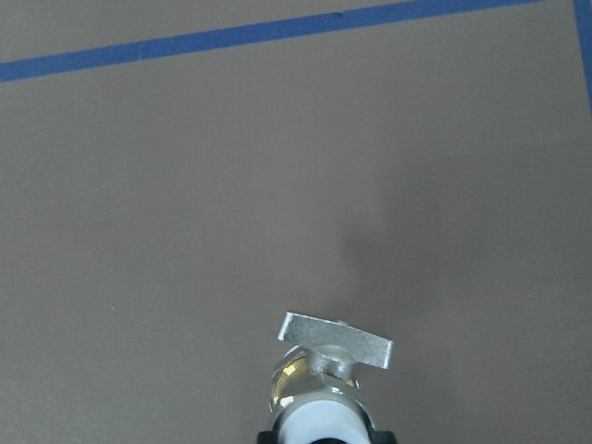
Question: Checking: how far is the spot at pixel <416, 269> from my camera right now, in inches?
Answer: Approximately 10 inches.

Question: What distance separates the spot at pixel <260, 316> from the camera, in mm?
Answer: Approximately 259 millimetres.

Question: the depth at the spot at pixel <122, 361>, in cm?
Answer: Approximately 26 centimetres.

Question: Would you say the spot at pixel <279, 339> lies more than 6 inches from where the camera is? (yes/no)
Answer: Yes.

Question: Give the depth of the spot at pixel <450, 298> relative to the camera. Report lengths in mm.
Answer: Approximately 261 millimetres.

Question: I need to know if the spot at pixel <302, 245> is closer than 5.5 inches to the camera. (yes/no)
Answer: No.

